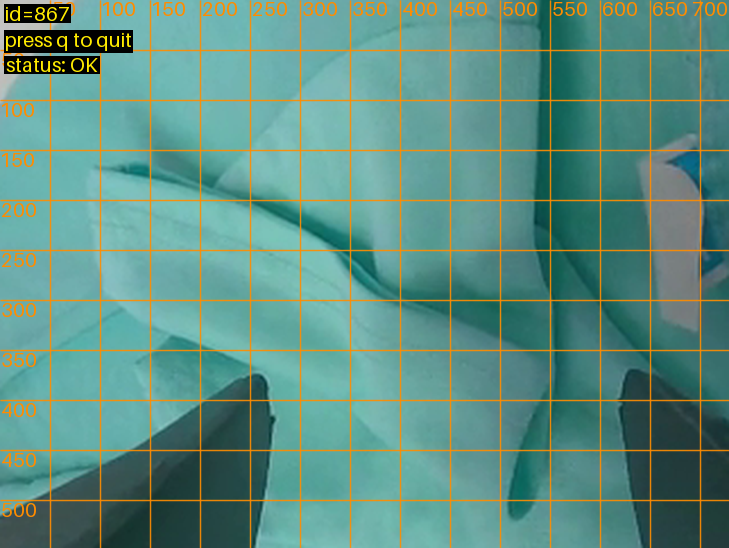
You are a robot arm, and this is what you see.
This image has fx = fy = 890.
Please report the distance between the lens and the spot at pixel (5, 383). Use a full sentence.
The spot at pixel (5, 383) appears at a camera distance of 45.6cm.
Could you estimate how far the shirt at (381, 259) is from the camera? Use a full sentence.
In this image, the depth of the shirt at (381, 259) is roughly 19.9cm.
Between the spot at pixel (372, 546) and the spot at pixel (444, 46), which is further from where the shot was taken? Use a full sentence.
Between the spot at pixel (372, 546) and the spot at pixel (444, 46), the one that lies farther from the camera is the spot at pixel (372, 546).
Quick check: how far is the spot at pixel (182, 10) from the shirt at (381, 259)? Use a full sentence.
The spot at pixel (182, 10) and the shirt at (381, 259) are 9.8cm apart.
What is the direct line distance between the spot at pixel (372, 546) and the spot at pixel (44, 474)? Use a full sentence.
Measured in 3D, the distance from the spot at pixel (372, 546) to the spot at pixel (44, 474) is 26.2cm.
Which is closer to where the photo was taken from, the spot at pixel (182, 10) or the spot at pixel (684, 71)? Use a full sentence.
Of the spot at pixel (684, 71) and the spot at pixel (182, 10), the one nearer the lens is the spot at pixel (684, 71).
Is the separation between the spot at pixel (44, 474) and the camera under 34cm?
no
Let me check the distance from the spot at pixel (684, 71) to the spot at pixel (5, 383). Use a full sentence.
The real-world distance between the spot at pixel (684, 71) and the spot at pixel (5, 383) is approximately 39.3cm.
